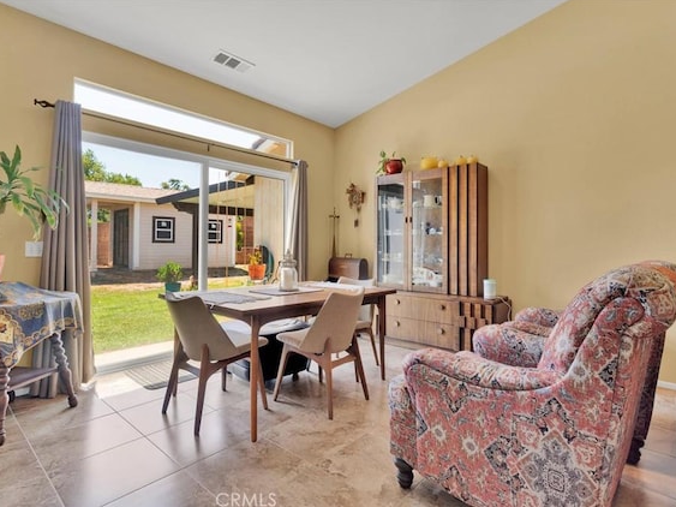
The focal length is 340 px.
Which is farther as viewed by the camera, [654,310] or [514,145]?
[514,145]

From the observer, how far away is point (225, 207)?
12.6 ft

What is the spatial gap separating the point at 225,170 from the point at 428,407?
332 centimetres

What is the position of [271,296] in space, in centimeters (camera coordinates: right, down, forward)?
(-49, 31, 249)

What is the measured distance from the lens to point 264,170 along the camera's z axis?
4209 mm

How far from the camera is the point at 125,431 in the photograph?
204cm

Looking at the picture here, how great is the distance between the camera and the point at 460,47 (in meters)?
3.63

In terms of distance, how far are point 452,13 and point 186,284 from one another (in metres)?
3.61

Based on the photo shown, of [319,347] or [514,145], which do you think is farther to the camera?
[514,145]

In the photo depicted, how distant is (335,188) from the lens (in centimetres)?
513

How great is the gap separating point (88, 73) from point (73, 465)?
9.48 ft

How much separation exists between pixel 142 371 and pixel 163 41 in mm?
2935

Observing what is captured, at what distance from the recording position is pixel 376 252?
4.28 metres

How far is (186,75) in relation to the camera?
3411 mm

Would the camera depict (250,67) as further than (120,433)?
Yes

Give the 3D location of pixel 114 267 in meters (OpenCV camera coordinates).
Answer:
(-2.13, 0.13, 3.20)

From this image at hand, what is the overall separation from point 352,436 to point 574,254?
2.60 m

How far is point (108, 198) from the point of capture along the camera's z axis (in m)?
3.10

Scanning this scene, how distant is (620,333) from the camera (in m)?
1.08

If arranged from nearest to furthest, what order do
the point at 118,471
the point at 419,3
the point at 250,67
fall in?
1. the point at 118,471
2. the point at 419,3
3. the point at 250,67

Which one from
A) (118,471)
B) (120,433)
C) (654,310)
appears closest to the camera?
(654,310)

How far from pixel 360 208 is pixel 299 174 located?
0.98 meters

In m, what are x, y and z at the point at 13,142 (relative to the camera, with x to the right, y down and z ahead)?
(-2.40, -0.82, 2.45)
